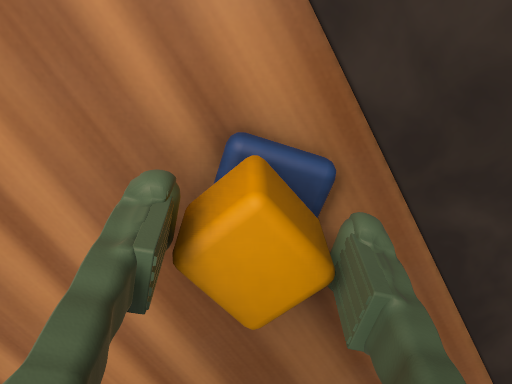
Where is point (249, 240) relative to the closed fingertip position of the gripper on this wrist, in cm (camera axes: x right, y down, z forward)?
(-0.2, 0.1, -2.2)

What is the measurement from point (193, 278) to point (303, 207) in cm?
4.7

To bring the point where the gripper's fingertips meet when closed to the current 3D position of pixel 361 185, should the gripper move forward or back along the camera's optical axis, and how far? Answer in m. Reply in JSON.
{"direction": "forward", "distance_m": 0.028}

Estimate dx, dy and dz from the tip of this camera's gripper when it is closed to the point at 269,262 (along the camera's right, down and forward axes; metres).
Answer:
(0.004, 0.008, -0.019)

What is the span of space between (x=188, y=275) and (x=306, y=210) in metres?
0.05

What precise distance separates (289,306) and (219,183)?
4.8cm

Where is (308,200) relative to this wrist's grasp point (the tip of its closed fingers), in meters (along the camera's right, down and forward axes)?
(0.020, -0.010, 0.015)

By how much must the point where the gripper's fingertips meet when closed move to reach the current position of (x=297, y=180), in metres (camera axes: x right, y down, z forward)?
(0.016, -0.018, 0.011)

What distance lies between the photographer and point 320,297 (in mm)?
190

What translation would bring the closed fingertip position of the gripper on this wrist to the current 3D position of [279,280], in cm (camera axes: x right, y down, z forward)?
(0.7, 1.4, -1.6)

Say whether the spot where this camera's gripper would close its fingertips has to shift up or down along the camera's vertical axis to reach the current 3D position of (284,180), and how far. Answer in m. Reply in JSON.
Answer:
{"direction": "up", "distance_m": 0.018}

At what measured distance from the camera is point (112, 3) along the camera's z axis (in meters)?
0.13

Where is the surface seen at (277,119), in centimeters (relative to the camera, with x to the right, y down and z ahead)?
(0.8, -2.8, 15.0)

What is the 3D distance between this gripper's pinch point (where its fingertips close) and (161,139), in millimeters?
54

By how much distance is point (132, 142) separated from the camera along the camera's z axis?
0.15 m

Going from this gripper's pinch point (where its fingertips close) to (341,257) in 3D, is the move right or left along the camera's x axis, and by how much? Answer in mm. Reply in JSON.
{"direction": "right", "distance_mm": 29}

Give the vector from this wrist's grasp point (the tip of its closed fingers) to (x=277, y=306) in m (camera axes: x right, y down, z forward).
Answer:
(0.007, 0.023, -0.011)

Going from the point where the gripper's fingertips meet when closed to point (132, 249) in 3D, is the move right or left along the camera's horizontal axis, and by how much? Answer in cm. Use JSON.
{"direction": "left", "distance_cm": 3.0}

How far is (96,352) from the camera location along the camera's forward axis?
0.07m

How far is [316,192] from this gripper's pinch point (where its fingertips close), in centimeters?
3.0
